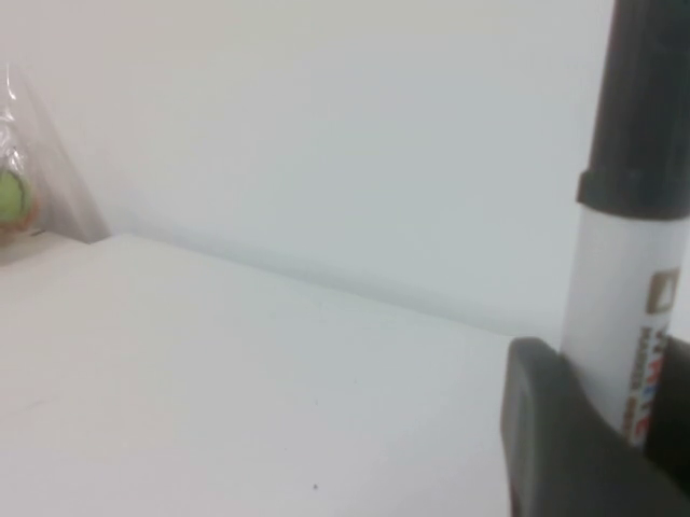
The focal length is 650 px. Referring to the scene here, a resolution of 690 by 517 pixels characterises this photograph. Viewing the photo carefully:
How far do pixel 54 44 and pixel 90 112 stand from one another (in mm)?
88

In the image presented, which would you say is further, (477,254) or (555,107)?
(477,254)

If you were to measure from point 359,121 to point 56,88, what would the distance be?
482mm

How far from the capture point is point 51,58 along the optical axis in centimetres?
81.8

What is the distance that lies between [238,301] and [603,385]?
2.065 feet

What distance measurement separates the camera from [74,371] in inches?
23.17

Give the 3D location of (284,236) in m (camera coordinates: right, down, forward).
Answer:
(-0.056, -0.031, 0.699)

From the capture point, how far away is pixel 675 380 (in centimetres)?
9.8

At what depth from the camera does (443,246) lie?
0.566 m

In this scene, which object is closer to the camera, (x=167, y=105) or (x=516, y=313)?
(x=516, y=313)

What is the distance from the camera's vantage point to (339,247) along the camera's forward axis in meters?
0.653

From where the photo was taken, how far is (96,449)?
0.469m

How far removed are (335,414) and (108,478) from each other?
16.0cm

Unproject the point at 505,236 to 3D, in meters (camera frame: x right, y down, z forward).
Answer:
(0.134, -0.023, 0.520)

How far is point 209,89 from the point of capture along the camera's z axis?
664 mm

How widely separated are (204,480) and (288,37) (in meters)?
0.370

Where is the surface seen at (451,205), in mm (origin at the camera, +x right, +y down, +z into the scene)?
(95, -50, 540)

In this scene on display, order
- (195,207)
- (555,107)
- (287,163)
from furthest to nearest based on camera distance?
(195,207) > (287,163) > (555,107)

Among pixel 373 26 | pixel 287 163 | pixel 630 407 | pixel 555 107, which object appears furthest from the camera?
pixel 287 163

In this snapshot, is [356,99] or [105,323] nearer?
[356,99]

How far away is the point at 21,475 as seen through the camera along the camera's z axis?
17.59 inches

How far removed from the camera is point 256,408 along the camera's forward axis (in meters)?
0.500

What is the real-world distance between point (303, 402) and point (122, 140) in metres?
0.466
